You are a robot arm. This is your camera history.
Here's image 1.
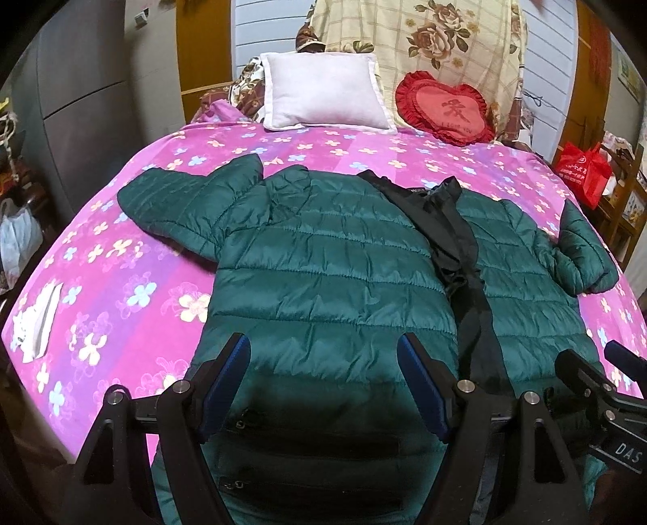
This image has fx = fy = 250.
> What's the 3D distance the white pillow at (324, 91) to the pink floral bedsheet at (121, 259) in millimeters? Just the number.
705
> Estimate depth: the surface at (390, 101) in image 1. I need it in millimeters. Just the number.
806
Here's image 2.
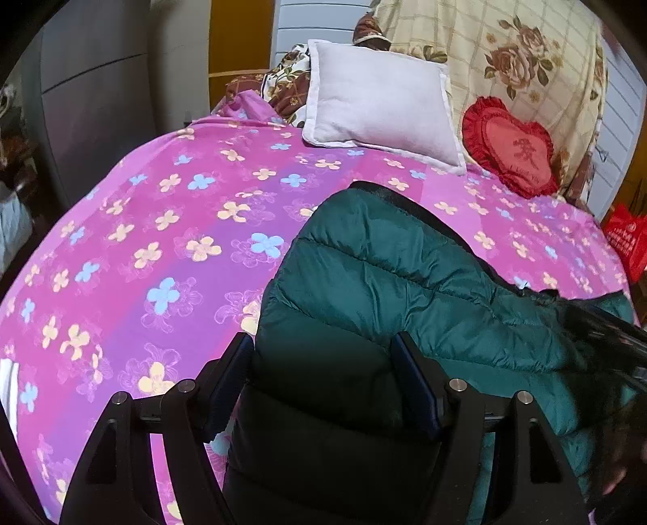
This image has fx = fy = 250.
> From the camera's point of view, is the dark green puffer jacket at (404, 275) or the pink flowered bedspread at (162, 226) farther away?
pink flowered bedspread
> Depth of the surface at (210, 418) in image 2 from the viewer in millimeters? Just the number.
62
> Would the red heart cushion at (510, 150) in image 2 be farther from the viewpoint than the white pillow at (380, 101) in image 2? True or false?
True
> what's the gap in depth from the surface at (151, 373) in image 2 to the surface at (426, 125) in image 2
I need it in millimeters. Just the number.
333
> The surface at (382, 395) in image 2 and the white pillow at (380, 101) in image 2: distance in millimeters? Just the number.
588
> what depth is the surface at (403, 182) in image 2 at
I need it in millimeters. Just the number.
404
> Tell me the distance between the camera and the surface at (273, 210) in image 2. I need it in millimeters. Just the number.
306
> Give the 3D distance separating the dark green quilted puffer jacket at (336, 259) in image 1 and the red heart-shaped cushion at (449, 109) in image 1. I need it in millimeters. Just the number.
956
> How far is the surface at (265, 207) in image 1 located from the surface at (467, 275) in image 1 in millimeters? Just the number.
222
